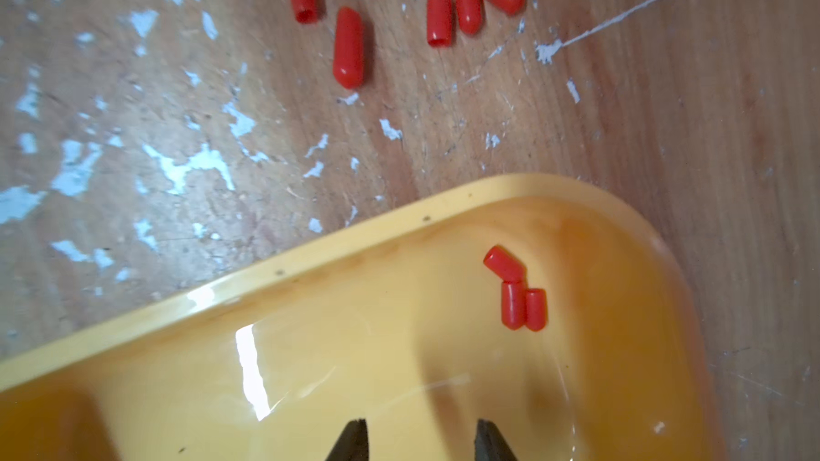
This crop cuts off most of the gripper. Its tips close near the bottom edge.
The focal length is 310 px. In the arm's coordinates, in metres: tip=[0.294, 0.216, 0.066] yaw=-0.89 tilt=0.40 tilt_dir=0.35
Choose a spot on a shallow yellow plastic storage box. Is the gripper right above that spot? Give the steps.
Shallow yellow plastic storage box: at (174, 418)
Spot straight below the gripper: (418, 373)
Offset right in the picture ~ -0.107 m
Offset up in the picture ~ -0.016 m
Picture right, in the arm's axes = (cos(yaw), sin(yaw)) = (cos(-0.89), sin(-0.89)) = (0.629, -0.777)
Picture up, in the arm's axes = (-sin(yaw), cos(yaw)) = (0.777, 0.629)
Move = offset right * picture right + offset up * picture up = -0.107 * (0.629, -0.777) + (-0.016) * (0.777, 0.629) = (-0.080, 0.073) m
New position = tip + move = (0.294, 0.216) + (-0.080, 0.073) = (0.214, 0.289) m
Distance to move = sqrt((-0.080)**2 + 0.073**2) = 0.108 m
Lined up (within 0.02 m)? 0.108 >= 0.02, so no
